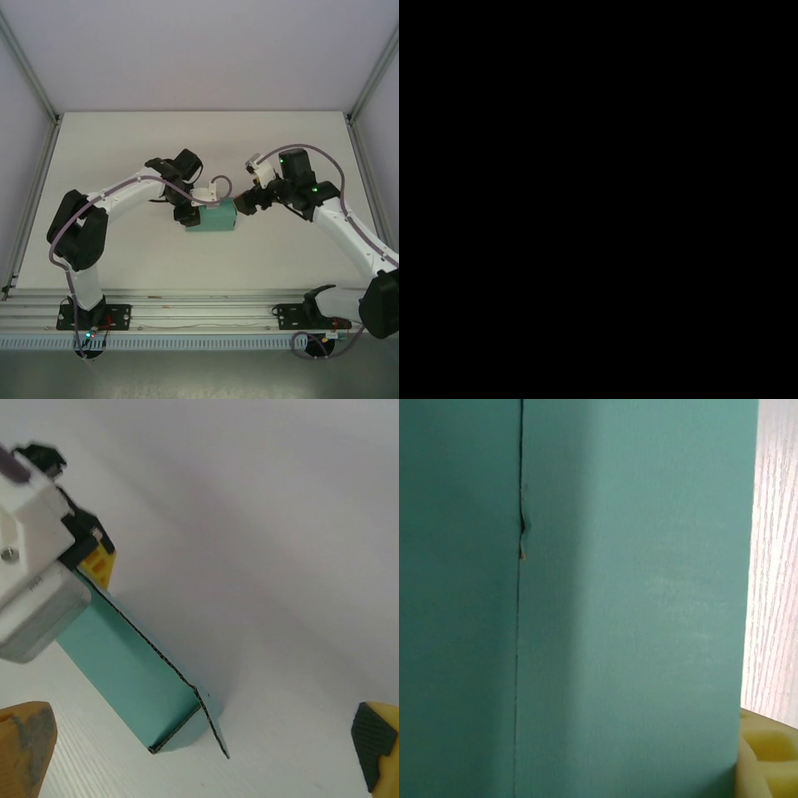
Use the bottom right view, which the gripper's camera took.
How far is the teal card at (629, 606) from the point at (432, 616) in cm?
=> 3.0 centimeters
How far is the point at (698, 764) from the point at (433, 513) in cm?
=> 6.2 centimeters
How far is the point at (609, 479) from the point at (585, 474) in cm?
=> 0.4 centimeters
